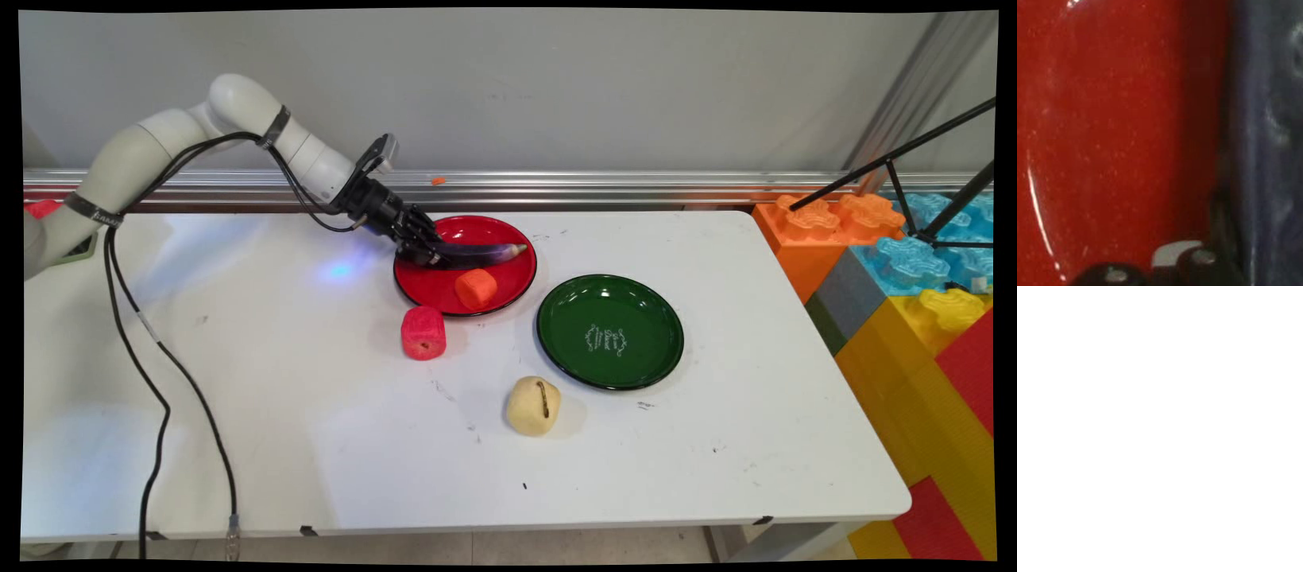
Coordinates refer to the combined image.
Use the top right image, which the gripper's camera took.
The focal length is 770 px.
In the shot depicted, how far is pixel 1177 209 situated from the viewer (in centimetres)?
21.7

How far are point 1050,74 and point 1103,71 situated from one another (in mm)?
16

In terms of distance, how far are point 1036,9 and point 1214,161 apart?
72 mm

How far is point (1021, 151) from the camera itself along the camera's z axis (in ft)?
0.71

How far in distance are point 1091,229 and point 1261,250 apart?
0.180 feet

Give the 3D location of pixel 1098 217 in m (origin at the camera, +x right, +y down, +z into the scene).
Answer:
(-0.017, 0.021, 0.214)

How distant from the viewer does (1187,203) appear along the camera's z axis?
8.61 inches

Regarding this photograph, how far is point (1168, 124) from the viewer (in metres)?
0.23

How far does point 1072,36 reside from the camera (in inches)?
9.45

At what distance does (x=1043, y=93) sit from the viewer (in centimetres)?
22.9

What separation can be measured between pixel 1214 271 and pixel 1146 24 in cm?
12.9

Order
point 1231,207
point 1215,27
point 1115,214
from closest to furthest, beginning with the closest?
point 1231,207 < point 1115,214 < point 1215,27

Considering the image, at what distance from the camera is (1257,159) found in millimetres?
185

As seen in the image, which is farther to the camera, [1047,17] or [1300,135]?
[1047,17]

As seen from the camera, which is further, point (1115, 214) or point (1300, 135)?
point (1115, 214)

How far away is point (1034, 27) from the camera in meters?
0.23

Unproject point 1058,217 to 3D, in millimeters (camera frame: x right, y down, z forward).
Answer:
(-28, 20, 212)

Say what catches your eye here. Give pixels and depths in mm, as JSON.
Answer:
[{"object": "red plate", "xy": [1048, 137], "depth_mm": 222}, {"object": "eggplant", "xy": [1292, 98], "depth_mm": 191}]
